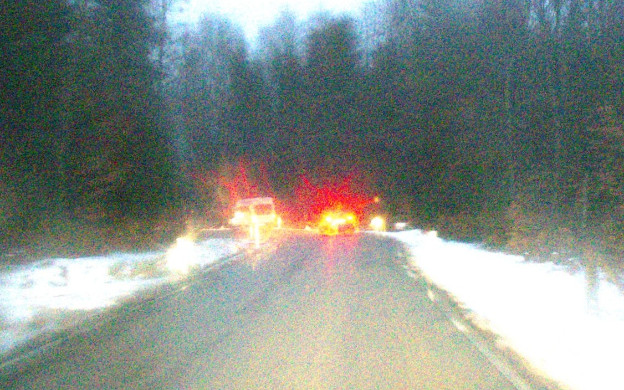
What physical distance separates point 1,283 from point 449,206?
47.1 metres

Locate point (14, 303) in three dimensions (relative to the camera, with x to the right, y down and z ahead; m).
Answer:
(-5.88, 2.05, 17.98)

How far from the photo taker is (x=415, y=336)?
10854 millimetres

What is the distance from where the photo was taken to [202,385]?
25.8 ft

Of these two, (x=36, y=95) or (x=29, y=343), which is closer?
(x=29, y=343)

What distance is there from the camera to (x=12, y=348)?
38.1 ft

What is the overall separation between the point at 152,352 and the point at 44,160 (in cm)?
2269

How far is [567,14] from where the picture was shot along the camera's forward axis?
2766 centimetres

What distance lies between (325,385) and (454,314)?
20.9 feet

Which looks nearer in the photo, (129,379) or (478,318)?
(129,379)

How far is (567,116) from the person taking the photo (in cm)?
3286

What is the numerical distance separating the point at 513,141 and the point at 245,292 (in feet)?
59.4

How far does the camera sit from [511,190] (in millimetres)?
33324

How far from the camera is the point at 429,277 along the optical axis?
22.1 meters

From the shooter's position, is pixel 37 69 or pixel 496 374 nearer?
pixel 496 374

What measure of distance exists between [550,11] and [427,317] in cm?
1661

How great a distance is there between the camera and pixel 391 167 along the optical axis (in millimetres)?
67639

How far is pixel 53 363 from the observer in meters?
9.88

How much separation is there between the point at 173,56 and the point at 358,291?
1340cm

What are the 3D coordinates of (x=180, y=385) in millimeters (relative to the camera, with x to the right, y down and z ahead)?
(-1139, 1586, 7823)

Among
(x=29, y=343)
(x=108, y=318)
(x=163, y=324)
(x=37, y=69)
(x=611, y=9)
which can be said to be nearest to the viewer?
(x=29, y=343)

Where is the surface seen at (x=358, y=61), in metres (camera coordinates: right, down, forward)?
(3.38, -9.23, 64.91)

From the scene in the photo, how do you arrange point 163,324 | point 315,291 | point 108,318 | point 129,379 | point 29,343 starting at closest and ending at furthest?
point 129,379 < point 29,343 < point 163,324 < point 108,318 < point 315,291
